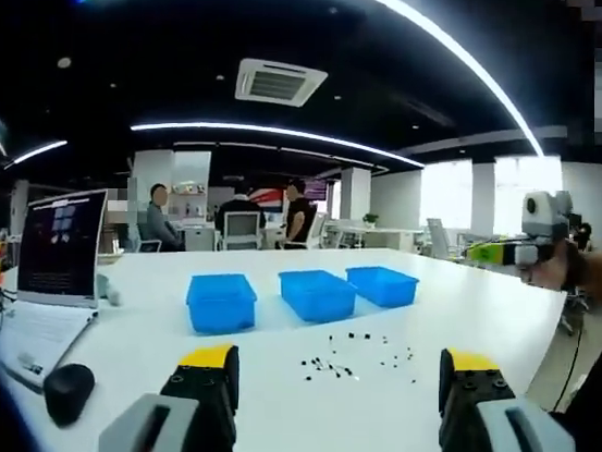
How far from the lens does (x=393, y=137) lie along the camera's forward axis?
3928 millimetres

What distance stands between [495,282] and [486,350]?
547 millimetres

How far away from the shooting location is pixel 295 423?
15.5 centimetres

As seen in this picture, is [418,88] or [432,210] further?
[432,210]

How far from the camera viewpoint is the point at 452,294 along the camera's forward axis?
50.6 cm

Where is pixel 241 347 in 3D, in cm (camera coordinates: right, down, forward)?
(-9.1, 17.1, 29.0)

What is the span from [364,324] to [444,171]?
5.209 meters

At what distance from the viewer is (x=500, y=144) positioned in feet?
10.045

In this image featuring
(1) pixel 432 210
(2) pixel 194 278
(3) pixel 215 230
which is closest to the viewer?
(2) pixel 194 278

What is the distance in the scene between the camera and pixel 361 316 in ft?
1.338

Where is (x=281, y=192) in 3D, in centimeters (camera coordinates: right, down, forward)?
(-46.3, -78.4, 531.4)

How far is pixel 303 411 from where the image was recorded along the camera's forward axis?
172mm

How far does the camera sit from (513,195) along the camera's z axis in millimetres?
3073

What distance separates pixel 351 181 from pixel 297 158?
53.94 inches

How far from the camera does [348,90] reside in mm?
2538

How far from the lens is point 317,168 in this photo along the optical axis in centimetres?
541.5

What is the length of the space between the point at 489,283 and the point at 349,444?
762 mm

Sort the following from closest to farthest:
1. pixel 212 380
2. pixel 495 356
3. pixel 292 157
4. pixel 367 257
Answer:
pixel 212 380
pixel 495 356
pixel 367 257
pixel 292 157

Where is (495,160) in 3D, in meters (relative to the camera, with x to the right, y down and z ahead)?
(3.960, -1.514, 3.369)

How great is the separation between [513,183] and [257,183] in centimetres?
554.3

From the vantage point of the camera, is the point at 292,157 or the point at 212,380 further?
the point at 292,157

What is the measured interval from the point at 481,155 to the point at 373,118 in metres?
2.656

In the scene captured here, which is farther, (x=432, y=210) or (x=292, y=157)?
(x=292, y=157)
